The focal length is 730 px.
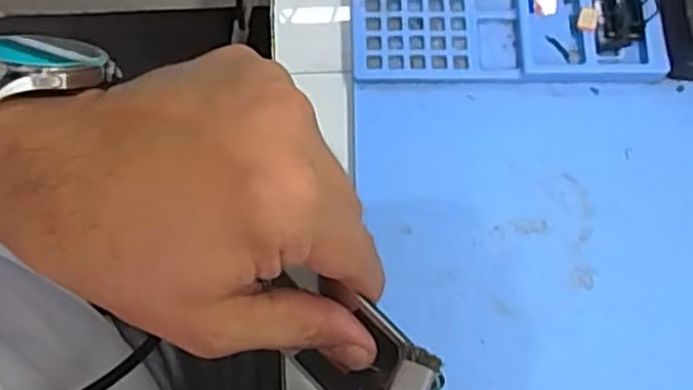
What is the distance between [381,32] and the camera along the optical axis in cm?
36.2

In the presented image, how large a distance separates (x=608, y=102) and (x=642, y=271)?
0.273ft

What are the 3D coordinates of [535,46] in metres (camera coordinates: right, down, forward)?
(0.092, -0.072, 0.365)

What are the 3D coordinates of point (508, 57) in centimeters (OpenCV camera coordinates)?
(7.9, -6.6, 36.2)

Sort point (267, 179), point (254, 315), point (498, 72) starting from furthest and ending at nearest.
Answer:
1. point (498, 72)
2. point (254, 315)
3. point (267, 179)

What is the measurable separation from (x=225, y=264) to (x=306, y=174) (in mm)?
35

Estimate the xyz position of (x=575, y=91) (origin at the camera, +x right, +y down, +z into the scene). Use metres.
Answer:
(0.111, -0.050, 0.362)

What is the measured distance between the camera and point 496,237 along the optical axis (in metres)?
0.341

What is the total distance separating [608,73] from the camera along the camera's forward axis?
14.13 inches

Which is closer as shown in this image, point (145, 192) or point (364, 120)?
point (145, 192)

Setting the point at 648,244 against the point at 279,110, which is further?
the point at 648,244

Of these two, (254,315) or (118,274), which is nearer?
(118,274)

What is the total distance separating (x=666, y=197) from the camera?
1.154 ft

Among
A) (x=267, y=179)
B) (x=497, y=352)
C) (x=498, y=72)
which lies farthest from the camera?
(x=498, y=72)

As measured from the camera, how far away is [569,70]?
1.173 ft

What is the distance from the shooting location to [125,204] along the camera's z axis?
0.204m

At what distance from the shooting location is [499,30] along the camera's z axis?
36.6cm

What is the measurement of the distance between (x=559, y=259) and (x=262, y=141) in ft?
0.612

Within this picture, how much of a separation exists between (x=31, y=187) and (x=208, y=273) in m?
0.059

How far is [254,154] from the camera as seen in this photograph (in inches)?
7.95

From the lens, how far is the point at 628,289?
337 millimetres

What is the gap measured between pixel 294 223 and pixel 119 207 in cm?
5.0

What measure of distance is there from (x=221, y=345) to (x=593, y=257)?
0.617 ft
